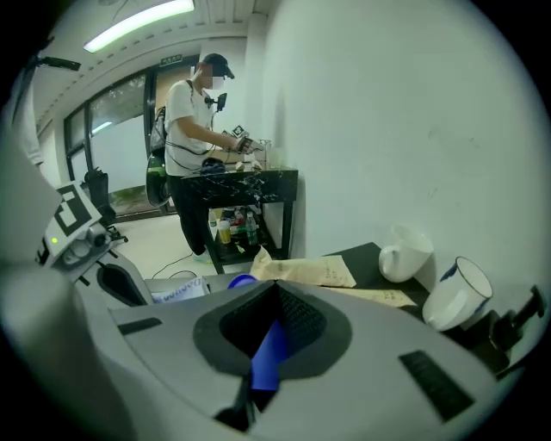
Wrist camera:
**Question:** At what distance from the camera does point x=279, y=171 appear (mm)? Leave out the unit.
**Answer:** 533

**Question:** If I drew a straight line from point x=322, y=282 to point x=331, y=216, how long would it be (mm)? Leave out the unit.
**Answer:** 298

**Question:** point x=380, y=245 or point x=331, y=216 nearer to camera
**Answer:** point x=380, y=245

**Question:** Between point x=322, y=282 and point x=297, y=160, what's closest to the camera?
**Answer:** point x=322, y=282

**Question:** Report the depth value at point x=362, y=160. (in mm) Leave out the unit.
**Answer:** 265

